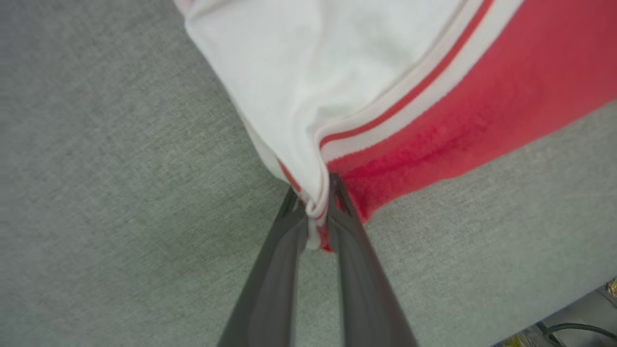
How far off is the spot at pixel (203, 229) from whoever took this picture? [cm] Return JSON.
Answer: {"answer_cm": 9.7}
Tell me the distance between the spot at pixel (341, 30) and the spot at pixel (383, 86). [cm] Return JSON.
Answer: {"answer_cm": 2.5}
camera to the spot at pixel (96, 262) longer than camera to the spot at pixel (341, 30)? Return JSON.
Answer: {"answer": true}
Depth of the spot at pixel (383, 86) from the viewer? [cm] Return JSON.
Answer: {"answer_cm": 8.6}
